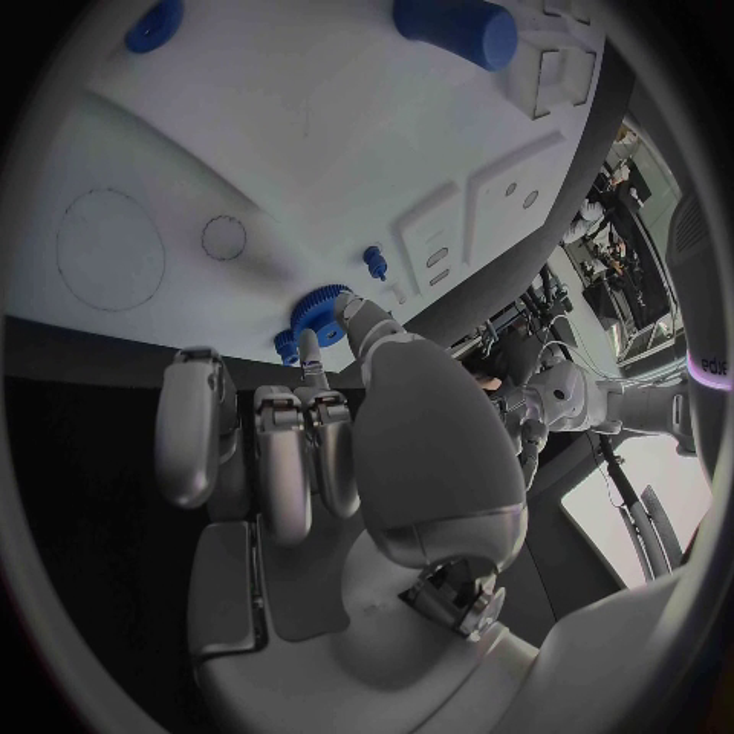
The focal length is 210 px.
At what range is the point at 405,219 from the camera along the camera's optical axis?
0.126 metres

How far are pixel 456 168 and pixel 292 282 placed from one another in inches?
4.99

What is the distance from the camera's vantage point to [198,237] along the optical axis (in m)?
0.072

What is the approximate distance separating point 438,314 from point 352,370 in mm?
173

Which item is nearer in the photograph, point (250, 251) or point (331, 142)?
point (331, 142)

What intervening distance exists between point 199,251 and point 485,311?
598 millimetres

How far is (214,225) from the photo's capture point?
7.3 centimetres

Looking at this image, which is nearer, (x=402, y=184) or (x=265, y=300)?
(x=402, y=184)

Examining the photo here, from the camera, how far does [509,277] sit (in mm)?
363

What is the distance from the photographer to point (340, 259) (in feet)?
0.440

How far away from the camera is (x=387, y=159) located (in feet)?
0.276

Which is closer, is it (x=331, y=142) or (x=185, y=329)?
(x=331, y=142)

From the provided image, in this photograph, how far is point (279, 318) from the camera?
0.154 metres

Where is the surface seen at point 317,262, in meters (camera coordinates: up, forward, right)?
(0.055, 0.127, -0.029)

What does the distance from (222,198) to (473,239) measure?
0.682 ft

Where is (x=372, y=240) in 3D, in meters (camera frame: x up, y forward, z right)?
(0.070, 0.133, 0.007)

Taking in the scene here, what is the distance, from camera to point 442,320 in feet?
1.263

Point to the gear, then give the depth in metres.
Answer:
[318, 308], 0.151 metres
